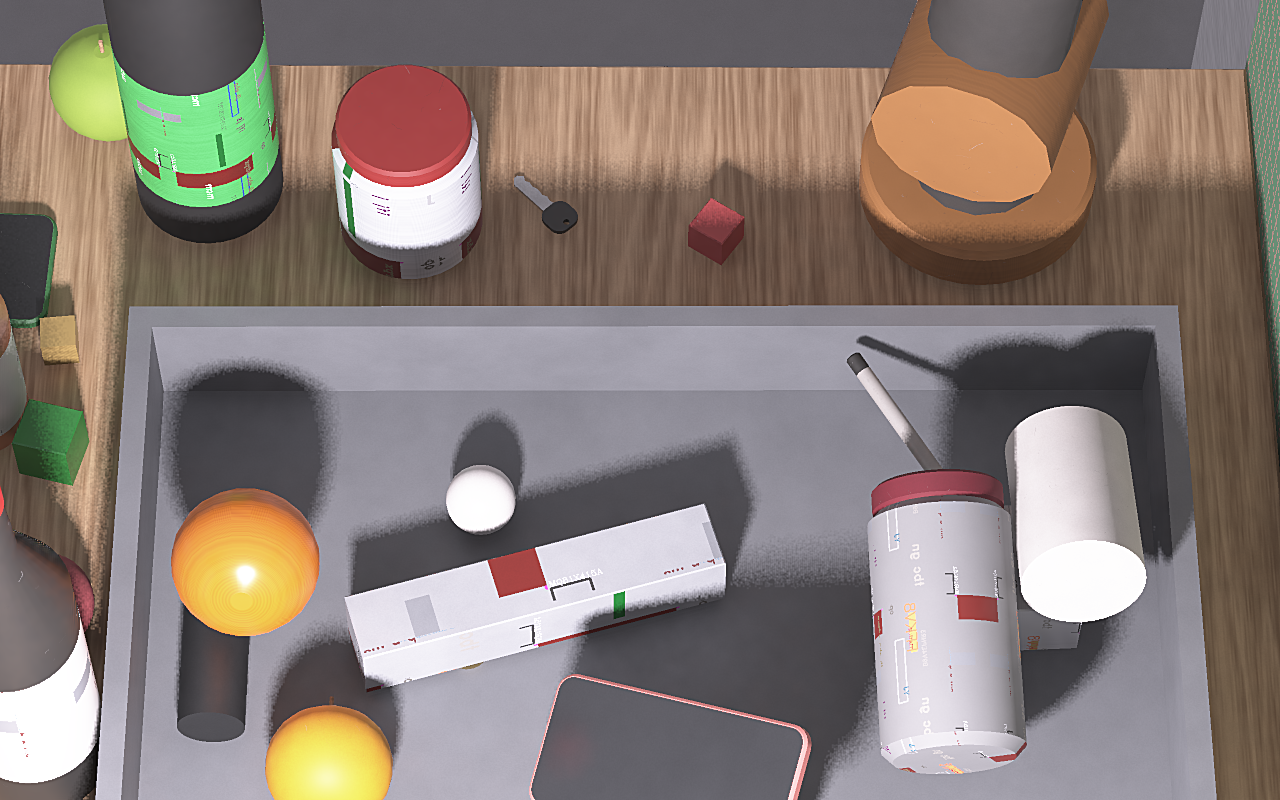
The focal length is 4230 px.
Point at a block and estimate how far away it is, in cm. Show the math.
Position in the image: (716, 231)
Edges: (702, 254), (729, 208)
Apparent size = √((729 − 702)² + (254 − 208)²) = 53 px
True size ≈ 3.2 cm
Distance = focal length × true size / apparent size = 4230 × 3.2 / 53 = 255.4 cm
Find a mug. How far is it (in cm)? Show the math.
Position in the image: (1074, 514)
Edges: (1061, 407), (1088, 620)
Apparent size = √((1088 − 1061)² + (620 − 407)²) = 215 px
True size ≈ 11.8 cm
Distance = focal length × true size / apparent size = 4230 × 11.8 / 215 = 232.2 cm
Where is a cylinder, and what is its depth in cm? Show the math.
Position in the image: (211, 682)
Edges: (210, 741), (216, 630)
Apparent size = √((216 − 210)² + (741 − 630)²) = 111 px
True size ≈ 6.2 cm
Distance = focal length × true size / apparent size = 4230 × 6.2 / 111 = 236.3 cm
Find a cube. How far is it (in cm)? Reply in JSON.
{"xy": [59, 340], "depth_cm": 247.0}
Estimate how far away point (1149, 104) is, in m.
2.581
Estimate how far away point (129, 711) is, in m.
2.300
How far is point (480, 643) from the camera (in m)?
2.359
